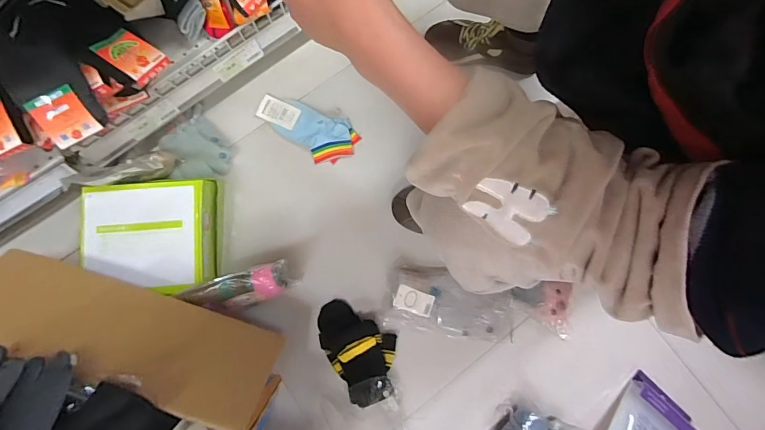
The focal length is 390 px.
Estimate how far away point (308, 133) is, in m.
0.78
